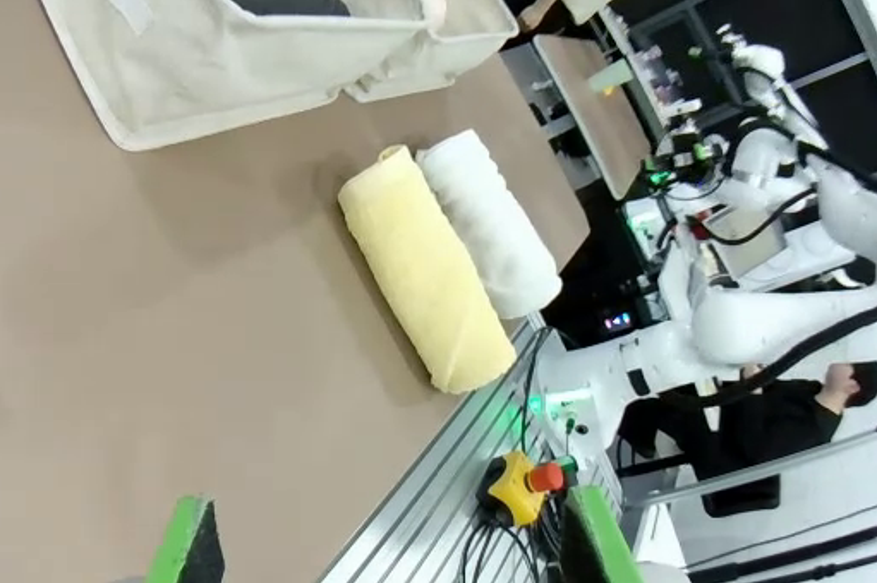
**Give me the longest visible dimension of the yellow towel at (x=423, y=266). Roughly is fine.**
It measures roughly 0.21 meters.

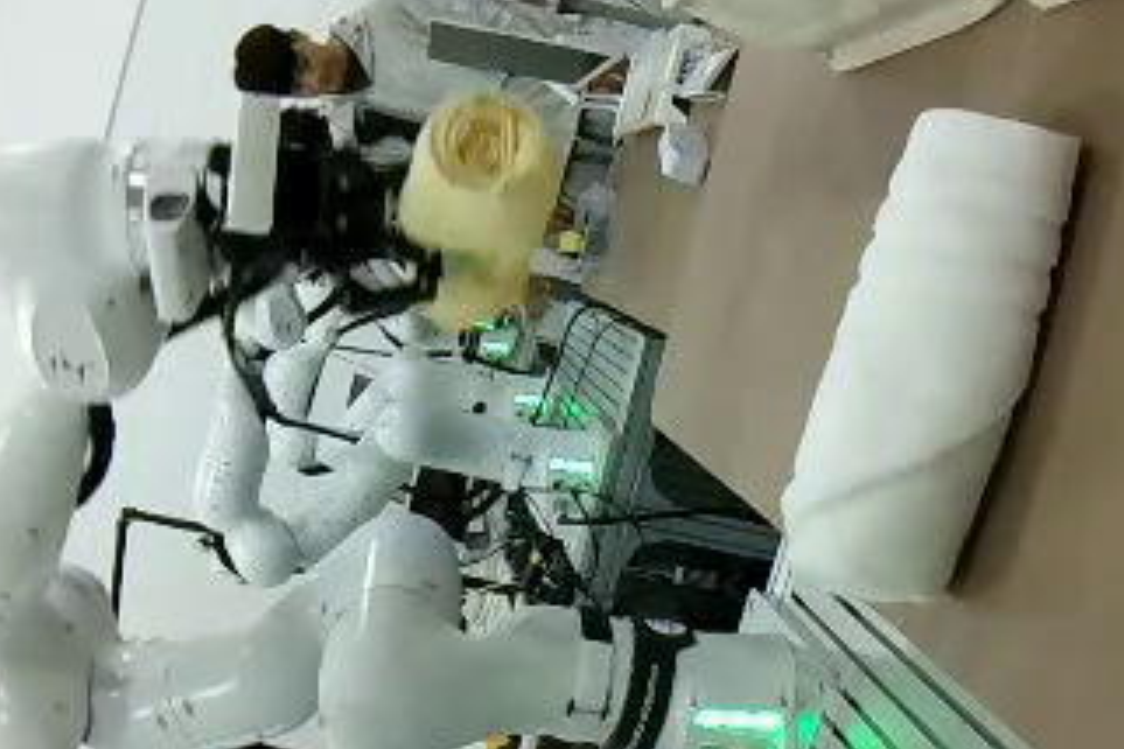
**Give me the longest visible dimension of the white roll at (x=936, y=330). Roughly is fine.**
It measures roughly 0.21 meters.

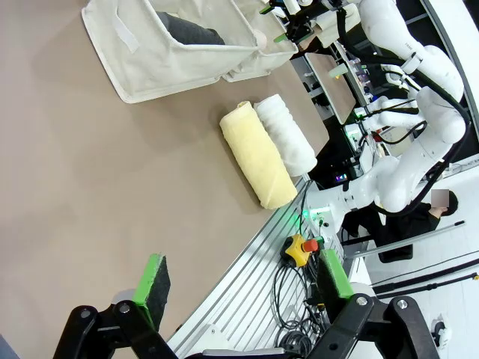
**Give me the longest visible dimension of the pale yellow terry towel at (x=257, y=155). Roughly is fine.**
It measures roughly 0.21 meters.

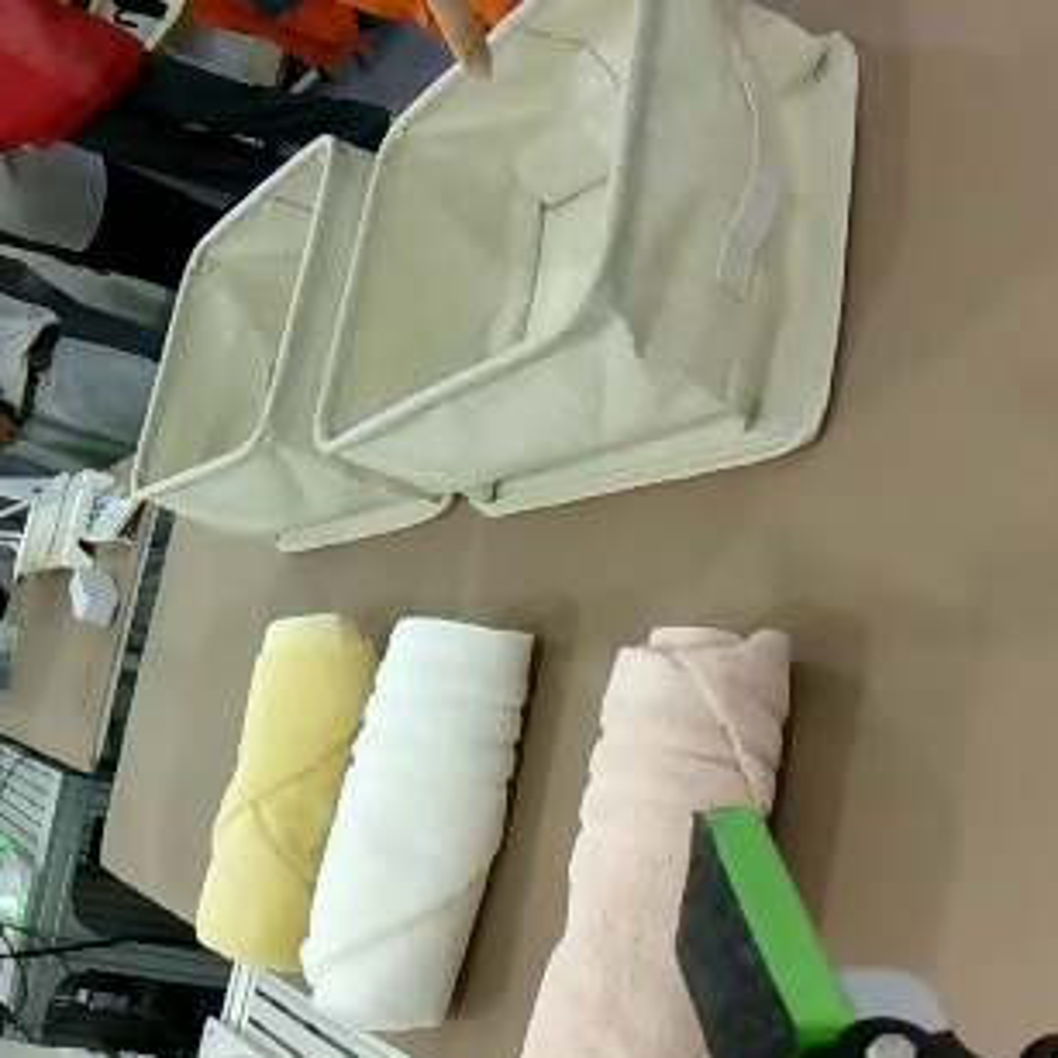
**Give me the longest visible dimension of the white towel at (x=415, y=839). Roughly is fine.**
It measures roughly 0.21 meters.

